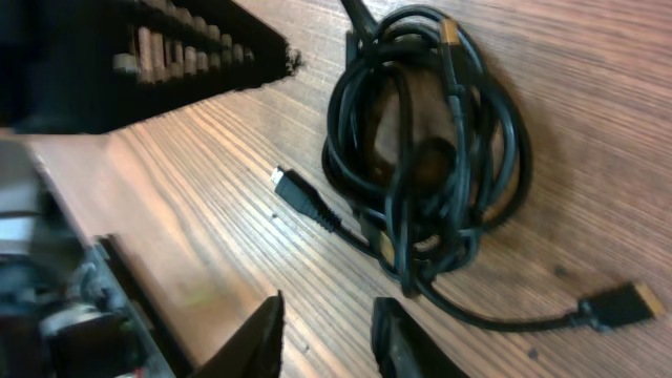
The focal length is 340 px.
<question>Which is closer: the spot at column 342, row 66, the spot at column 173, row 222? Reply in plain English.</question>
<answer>I'd say the spot at column 342, row 66.</answer>
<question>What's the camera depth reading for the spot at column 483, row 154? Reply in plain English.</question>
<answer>Approximately 14.8 cm.</answer>
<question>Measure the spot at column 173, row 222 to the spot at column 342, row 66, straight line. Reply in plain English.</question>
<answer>It comes to 24.1 cm.</answer>
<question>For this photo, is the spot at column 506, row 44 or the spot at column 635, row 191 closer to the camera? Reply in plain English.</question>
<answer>The spot at column 635, row 191, by the look of it.</answer>
